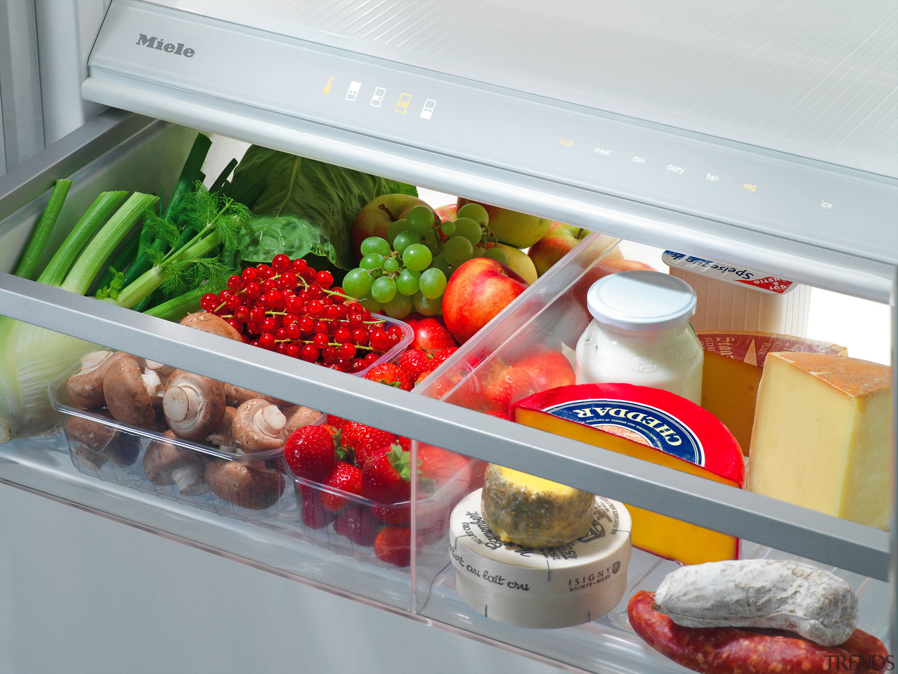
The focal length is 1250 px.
| distance the yogurt container seen at (641, 334) to the plastic produce container seen at (163, 473) | 353 millimetres. |
| farthest of the bunch of green grapes seen at (419, 260) and the yogurt container seen at (641, 334) | The bunch of green grapes. |
| viewer distance to the bunch of red currants seen at (301, 315) | 936 millimetres. |
| depth at the hard cheese wedge seen at (652, 443) | 792 millimetres. |
| the bunch of red currants seen at (301, 315) ↔ pixel (447, 535) distance | 216 millimetres. |
| depth to the plastic produce container seen at (163, 473) | 898 millimetres. |
| straight-line distance the hard cheese wedge seen at (652, 443) to the bunch of green grapes seen at (419, 260) | 278 millimetres. |
| true distance pixel (465, 480) to pixel (127, 485) | 268 millimetres. |
